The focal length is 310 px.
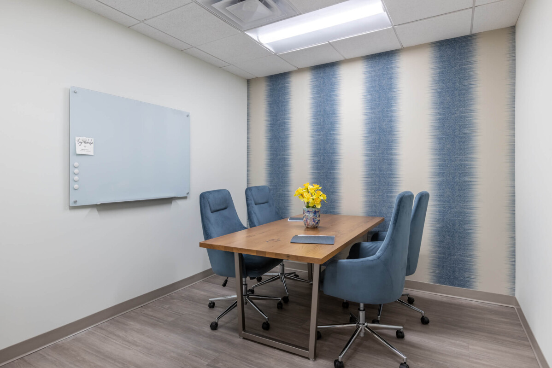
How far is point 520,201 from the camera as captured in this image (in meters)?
2.68

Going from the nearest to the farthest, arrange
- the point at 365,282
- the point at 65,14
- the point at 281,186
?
the point at 365,282 < the point at 65,14 < the point at 281,186

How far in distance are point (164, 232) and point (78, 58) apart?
1.76 m

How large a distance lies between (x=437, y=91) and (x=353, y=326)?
247cm

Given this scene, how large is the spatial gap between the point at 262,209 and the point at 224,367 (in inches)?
70.6

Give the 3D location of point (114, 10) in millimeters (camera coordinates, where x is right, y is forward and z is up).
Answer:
(-1329, 2578, 1425)

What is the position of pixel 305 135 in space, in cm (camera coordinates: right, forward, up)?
(39, 406, 63)

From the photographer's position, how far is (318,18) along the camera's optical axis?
2.94 m

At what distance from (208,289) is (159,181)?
4.24 ft

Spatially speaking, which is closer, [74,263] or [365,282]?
[365,282]

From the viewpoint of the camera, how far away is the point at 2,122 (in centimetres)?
209

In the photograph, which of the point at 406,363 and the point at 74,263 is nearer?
the point at 406,363

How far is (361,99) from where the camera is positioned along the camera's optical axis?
12.0 ft

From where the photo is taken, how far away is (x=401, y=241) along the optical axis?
6.53 ft

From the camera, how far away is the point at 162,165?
3.23m

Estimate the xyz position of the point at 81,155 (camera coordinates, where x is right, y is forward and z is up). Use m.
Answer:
(-1.56, 2.51, 0.23)

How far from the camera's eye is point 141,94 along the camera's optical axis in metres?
3.04

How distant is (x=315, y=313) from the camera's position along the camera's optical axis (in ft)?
6.64

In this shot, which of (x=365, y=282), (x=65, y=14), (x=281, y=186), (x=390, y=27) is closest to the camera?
(x=365, y=282)

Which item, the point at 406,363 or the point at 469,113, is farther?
the point at 469,113

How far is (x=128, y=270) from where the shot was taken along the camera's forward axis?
293cm

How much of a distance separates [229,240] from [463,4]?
2631mm

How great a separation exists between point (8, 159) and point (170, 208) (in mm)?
1484
